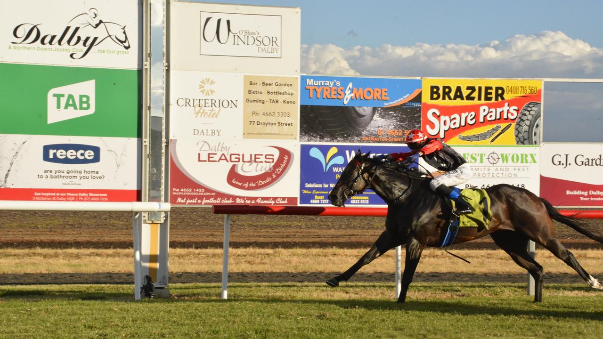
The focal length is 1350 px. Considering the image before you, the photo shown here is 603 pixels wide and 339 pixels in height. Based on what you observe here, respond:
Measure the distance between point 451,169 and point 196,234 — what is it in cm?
2907

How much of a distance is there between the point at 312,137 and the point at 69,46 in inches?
144

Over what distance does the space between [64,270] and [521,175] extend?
10.4 m

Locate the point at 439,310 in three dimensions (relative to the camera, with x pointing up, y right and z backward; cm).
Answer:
(-135, 132, -1287)

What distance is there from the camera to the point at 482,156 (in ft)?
63.4

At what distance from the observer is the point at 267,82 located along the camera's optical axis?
59.8ft

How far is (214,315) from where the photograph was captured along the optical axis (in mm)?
12117

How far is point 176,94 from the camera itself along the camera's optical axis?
17578 mm

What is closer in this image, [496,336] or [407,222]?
[496,336]

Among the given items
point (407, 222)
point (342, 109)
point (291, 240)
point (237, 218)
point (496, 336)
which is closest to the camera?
point (496, 336)

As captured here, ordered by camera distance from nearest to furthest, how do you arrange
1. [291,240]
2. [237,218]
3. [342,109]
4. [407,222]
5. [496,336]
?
[496,336]
[407,222]
[342,109]
[291,240]
[237,218]

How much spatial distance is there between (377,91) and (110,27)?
3965 millimetres

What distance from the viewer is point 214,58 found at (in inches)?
704

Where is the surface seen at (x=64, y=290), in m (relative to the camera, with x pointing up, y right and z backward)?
(-1.66, -3.24, -18.41)

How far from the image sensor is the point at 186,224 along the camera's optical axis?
52.8 m

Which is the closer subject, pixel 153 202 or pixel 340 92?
pixel 153 202

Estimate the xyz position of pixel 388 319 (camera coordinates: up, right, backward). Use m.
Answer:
(-1.31, 0.76, -11.75)

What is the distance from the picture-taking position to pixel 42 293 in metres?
17.8

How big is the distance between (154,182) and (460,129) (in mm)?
4784

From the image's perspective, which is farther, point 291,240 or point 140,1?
point 291,240

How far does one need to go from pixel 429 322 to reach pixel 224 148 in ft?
22.9

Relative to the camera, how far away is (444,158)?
1595cm

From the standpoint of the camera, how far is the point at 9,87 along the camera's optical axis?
16734 mm
